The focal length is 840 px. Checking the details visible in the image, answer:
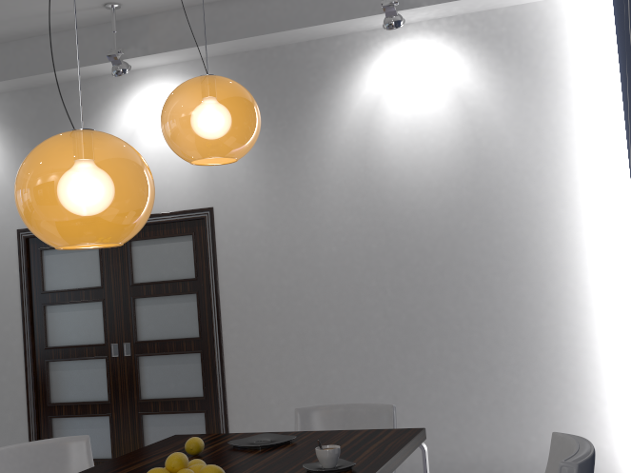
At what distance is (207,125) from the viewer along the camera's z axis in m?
2.88

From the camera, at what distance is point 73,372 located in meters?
6.77

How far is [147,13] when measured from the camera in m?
6.26

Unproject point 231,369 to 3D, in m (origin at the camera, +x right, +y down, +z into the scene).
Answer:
(-0.62, 0.99, 6.30)

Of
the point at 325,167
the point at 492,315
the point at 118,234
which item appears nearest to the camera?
the point at 118,234

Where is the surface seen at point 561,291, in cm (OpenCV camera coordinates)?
(163, 37, 556)

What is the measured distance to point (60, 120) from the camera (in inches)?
270

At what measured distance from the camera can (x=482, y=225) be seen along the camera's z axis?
5.75 metres

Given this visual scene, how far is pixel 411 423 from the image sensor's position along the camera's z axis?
5.85 m

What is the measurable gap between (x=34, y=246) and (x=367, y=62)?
3.09 meters

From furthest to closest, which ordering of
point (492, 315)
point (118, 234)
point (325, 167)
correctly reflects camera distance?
1. point (325, 167)
2. point (492, 315)
3. point (118, 234)

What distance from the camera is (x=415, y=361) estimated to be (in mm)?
5856

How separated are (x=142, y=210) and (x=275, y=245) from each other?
403cm

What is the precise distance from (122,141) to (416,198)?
12.7ft

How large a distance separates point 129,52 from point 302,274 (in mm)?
2096

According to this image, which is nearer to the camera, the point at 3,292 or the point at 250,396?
the point at 250,396

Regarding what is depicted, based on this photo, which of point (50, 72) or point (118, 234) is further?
point (50, 72)

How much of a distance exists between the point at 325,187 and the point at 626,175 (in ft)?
6.75

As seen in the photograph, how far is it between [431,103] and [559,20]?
1004mm

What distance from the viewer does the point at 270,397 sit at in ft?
20.3

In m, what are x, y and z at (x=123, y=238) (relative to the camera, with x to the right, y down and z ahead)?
(-0.50, 0.01, 2.21)

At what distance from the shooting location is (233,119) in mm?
2904

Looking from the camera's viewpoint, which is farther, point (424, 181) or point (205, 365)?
point (205, 365)
